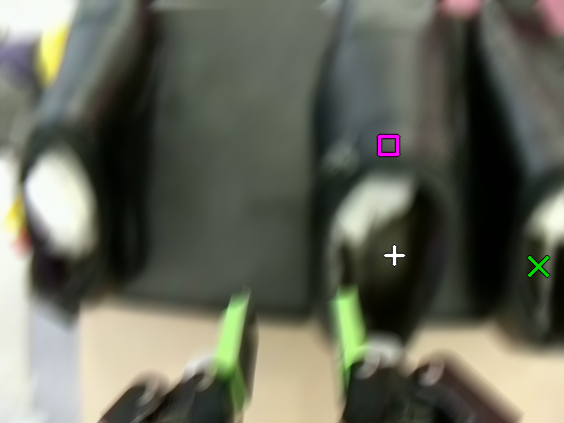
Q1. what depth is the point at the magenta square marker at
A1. about 0.188 m

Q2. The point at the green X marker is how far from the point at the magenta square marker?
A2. about 0.153 m

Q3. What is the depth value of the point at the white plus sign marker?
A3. about 0.244 m

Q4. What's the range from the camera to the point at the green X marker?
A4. about 0.236 m

